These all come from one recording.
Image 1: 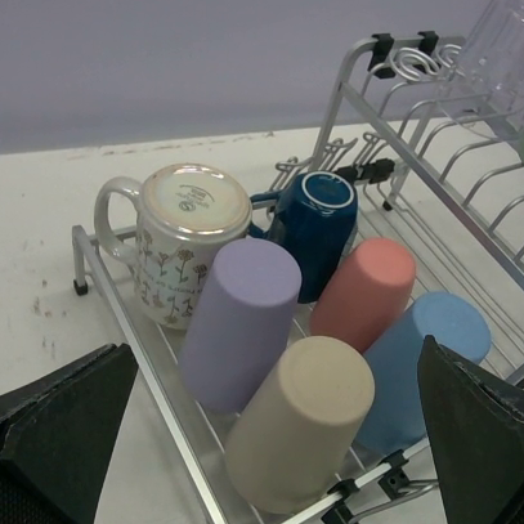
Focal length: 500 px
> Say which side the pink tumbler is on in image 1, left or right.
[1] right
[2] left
1
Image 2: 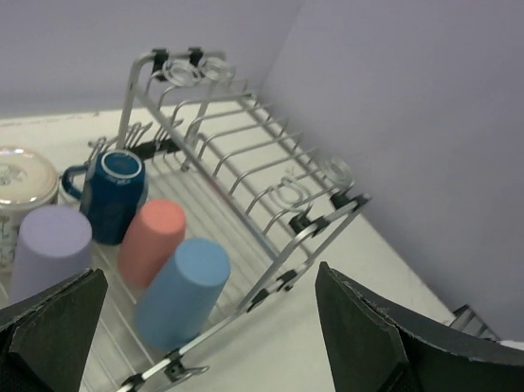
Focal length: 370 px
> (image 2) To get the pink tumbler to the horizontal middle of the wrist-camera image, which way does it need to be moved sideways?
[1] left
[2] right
2
